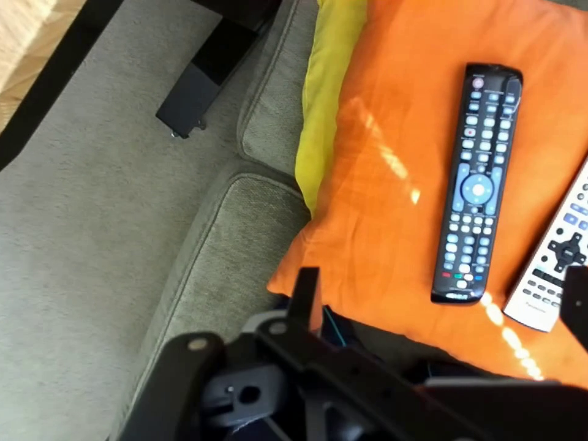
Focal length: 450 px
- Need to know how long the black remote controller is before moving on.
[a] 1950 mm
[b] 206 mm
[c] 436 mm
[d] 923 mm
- b
